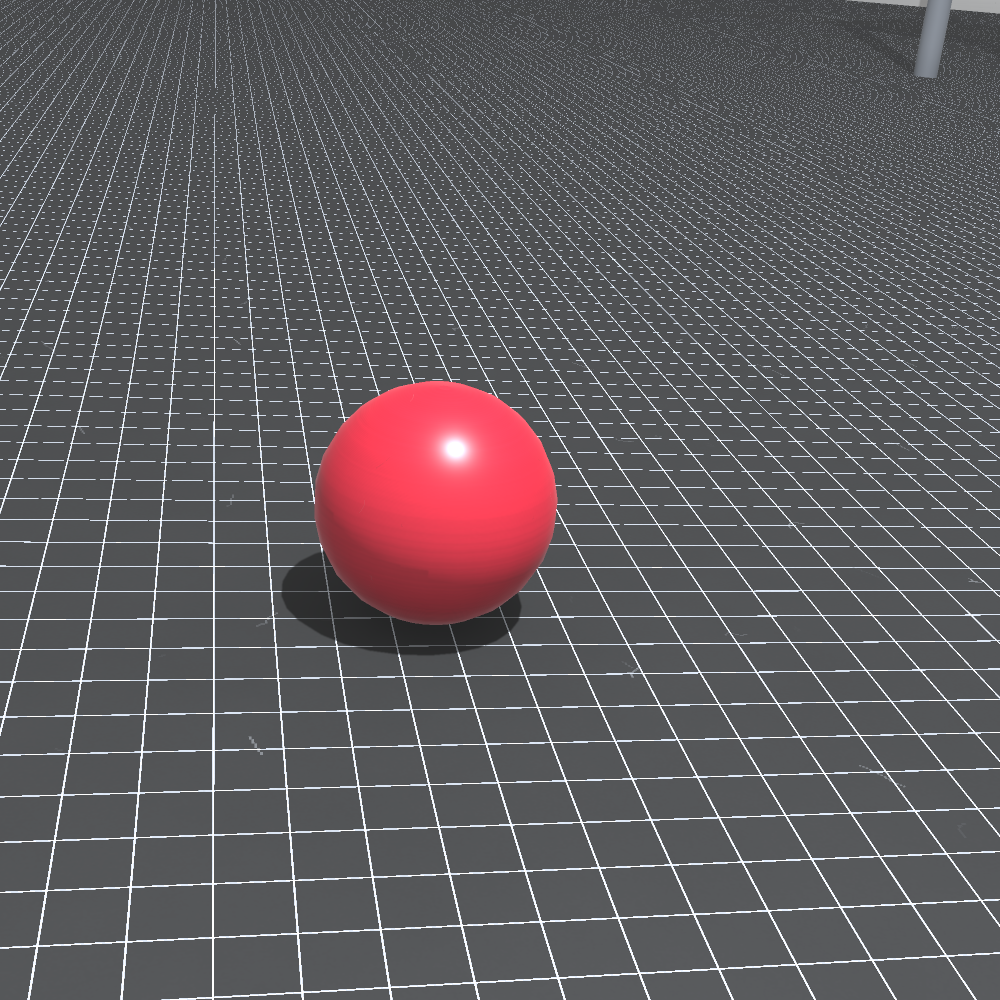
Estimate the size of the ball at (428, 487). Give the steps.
Actual size ≈ 5.5 cm
Edges: (381, 394), (490, 611)
Size in the image = √((490 − 381)² + (611 − 394)²) = 243 px
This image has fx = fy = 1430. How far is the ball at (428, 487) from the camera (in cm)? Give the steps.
Depth = focal length × actual size ÷ size in the image = 1430 × 5.5 ÷ 243 = 32.4 cm
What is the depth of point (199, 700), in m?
0.299
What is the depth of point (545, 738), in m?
0.297
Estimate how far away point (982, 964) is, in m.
0.244
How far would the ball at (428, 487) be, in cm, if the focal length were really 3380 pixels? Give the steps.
Depth = focal length × actual size ÷ size in the image = 3380 × 5.5 ÷ 243 = 76.5 cm
